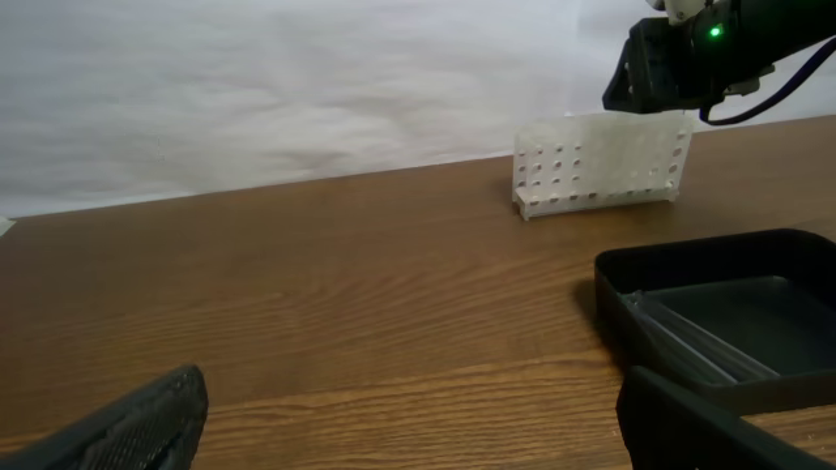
For the fingertips to be even with the black tray at (747, 282), the arm must advance 23.3 cm.
Relative to the jaws, the side-to-side position of the black tray at (747, 282) is 27.5 cm right.
